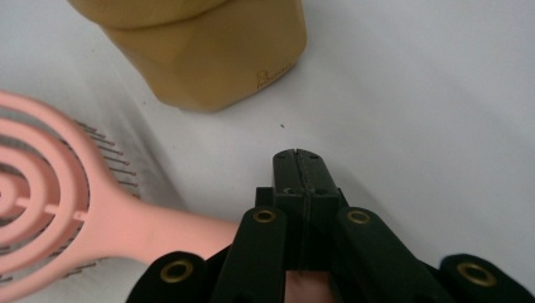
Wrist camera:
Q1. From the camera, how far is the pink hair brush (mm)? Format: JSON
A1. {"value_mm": 96}

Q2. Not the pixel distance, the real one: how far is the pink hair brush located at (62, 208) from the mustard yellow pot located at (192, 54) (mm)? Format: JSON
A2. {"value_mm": 71}

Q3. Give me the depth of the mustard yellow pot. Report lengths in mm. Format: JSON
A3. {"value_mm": 91}

